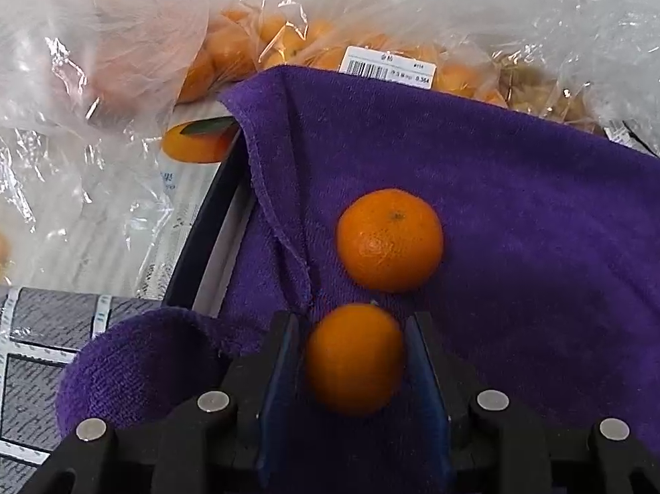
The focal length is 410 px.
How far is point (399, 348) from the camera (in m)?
0.118
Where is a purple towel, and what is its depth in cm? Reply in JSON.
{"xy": [526, 209], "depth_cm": 20.9}
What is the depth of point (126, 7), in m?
0.197
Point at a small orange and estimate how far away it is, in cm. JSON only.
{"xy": [356, 360], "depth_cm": 11.1}
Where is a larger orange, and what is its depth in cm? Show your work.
Position in the image: (389, 239)
Opposite edges: (337, 255), (441, 227)
Apparent span = √((441 - 337)² + (255 - 227)²) = 108 px
Real span ≈ 4.1 cm
Distance from the camera = focal length · real span / apparent span = 410 · 4.1 / 108 = 15.6 cm
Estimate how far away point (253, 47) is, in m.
0.244
